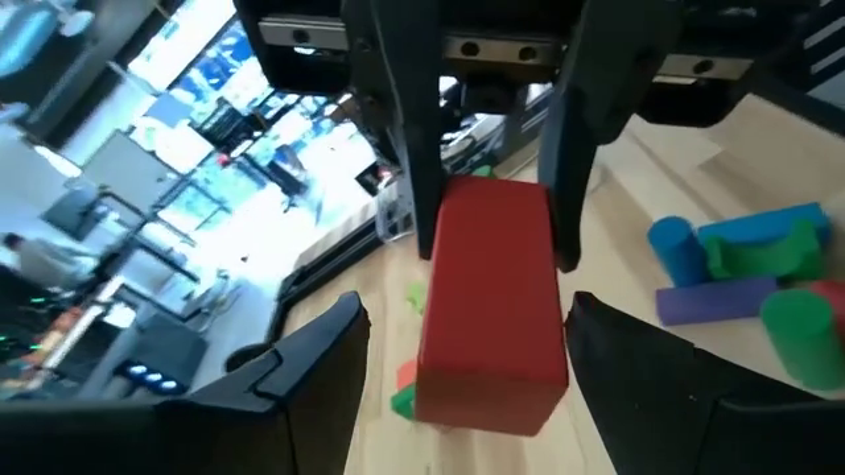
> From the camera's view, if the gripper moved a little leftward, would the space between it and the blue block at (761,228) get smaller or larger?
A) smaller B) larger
B
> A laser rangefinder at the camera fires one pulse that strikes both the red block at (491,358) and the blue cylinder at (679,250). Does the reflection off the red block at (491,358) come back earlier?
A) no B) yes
B
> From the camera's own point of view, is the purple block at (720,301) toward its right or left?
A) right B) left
A
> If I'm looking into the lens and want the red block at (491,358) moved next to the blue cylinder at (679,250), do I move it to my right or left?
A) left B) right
A
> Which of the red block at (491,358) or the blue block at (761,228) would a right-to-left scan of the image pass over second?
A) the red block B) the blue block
A
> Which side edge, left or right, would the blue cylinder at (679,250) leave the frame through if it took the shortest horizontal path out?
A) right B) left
A
